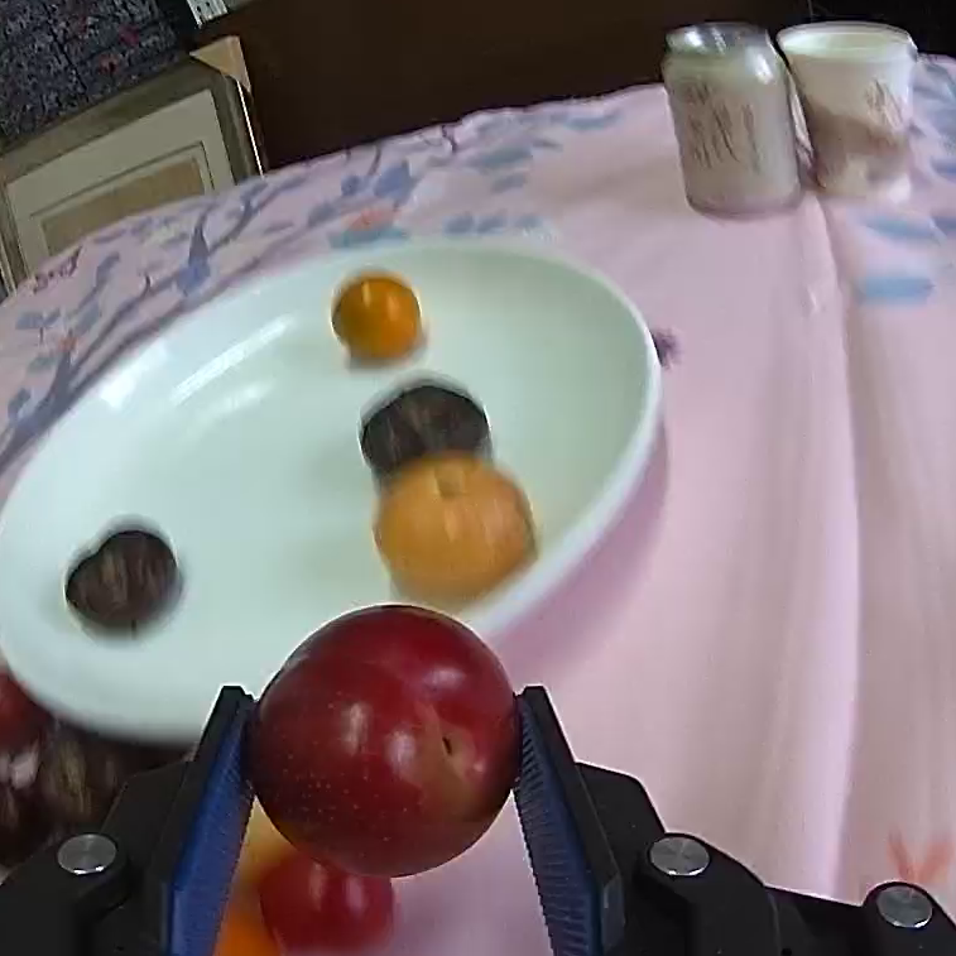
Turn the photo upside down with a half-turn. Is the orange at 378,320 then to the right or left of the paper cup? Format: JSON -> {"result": "right"}
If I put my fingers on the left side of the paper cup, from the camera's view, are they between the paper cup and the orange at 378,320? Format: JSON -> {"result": "yes"}
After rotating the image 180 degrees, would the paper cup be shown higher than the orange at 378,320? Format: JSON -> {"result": "no"}
